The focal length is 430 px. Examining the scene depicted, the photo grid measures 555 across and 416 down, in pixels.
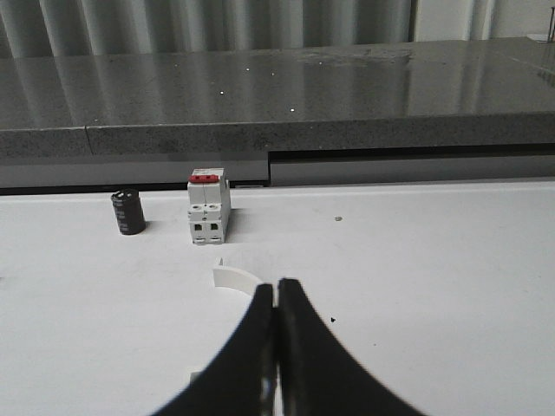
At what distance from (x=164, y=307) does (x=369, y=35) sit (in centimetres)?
87.7

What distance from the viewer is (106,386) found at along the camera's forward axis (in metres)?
0.313

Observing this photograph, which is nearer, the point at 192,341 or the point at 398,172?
the point at 192,341

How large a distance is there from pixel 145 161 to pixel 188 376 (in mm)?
334

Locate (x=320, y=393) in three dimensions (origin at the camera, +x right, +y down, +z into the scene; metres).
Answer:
(0.007, 0.030, 0.066)

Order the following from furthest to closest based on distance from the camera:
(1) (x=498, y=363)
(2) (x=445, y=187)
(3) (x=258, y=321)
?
(2) (x=445, y=187) → (1) (x=498, y=363) → (3) (x=258, y=321)

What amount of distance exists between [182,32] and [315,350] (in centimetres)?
109.2

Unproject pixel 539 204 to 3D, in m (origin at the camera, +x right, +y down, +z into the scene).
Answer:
(0.318, 0.007, 0.517)

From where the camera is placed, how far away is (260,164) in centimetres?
58.1

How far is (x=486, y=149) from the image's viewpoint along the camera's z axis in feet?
1.886

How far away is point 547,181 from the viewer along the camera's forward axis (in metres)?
0.568

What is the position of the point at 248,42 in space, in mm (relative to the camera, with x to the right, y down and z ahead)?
(-64, -377, 1041)

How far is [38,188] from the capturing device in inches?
24.15

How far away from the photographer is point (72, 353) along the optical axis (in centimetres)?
34.4

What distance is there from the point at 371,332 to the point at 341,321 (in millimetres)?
26

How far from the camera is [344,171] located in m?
0.584

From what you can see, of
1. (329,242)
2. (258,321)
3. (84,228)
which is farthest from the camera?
(84,228)

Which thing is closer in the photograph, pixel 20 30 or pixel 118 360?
pixel 118 360

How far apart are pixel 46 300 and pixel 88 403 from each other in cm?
14.0

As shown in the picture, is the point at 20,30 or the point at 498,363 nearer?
the point at 498,363

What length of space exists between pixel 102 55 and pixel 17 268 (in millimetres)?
761

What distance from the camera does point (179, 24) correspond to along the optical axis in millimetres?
1046

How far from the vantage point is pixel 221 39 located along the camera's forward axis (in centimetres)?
106.8
